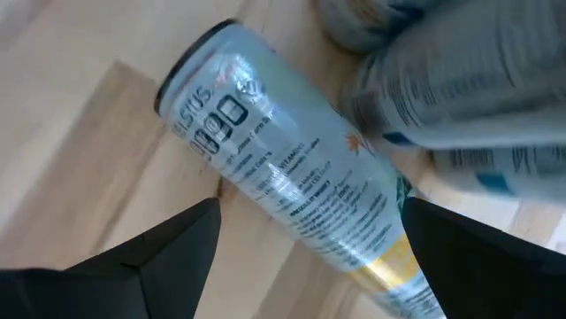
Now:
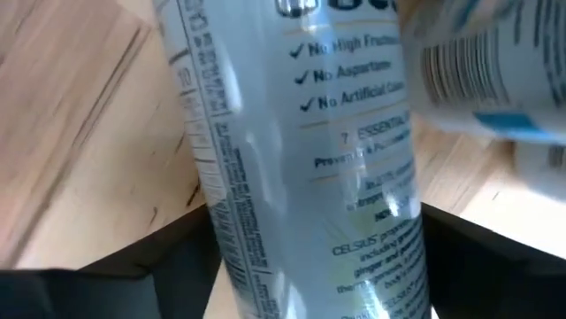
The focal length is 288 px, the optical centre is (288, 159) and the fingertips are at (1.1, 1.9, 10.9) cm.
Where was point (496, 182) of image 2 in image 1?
[427, 182]
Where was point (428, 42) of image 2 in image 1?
[353, 94]
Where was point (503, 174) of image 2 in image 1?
[431, 176]
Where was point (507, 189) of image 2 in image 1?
[435, 186]
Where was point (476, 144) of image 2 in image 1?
[407, 157]
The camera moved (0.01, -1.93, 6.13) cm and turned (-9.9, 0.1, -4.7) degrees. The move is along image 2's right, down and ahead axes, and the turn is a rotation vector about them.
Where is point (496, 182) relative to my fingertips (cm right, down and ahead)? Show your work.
In image 1: (427, 182)
Lens distortion: small
Corrected for the turn = (427, 182) rotated by (9.9, -0.1, 4.7) degrees = (426, 143)
Shift in x = 426 - 496 = -70 px
Pixels from centre = 426 - 288 = 138 px
Depth = (focal length · move right - pixels from centre · move ahead) / shift = (288 · 0.01 - 138 · 6.13) / (-70) = (2.88 - 845.94) / (-70) = -843.06 / (-70) = 12.0 cm
Right of the camera = (x - centre x) · depth / focal length = (496 - 288) · 12.0 / 288 = 8.7 cm
Down from the camera = (y - centre y) · depth / focal length = (182 - 159) · 12.0 / 288 = 1.0 cm
Offset = (right, down, depth) - fingertips = (8.7, 1.0, 12.0) - (1.1, 1.9, 10.9) = (7.6, -0.9, 1.1) cm
Between the fingers? no
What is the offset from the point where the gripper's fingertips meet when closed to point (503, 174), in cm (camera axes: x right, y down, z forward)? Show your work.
In image 1: (431, 176)
Lens distortion: small
Corrected for the turn = (431, 176) rotated by (9.9, -0.1, 4.7) degrees = (431, 138)
Shift in x = 431 - 503 = -72 px
Pixels from centre = 431 - 288 = 143 px
Depth = (focal length · move right - pixels from centre · move ahead) / shift = (288 · 0.01 - 143 · 6.13) / (-72) = (2.88 - 876.59) / (-72) = -873.71 / (-72) = 12.1 cm
Right of the camera = (x - centre x) · depth / focal length = (503 - 288) · 12.1 / 288 = 9.0 cm
Down from the camera = (y - centre y) · depth / focal length = (174 - 159) · 12.1 / 288 = 0.6 cm
Offset = (right, down, depth) - fingertips = (9.0, 0.6, 12.1) - (1.1, 1.9, 10.9) = (7.9, -1.3, 1.2) cm
Between the fingers? no
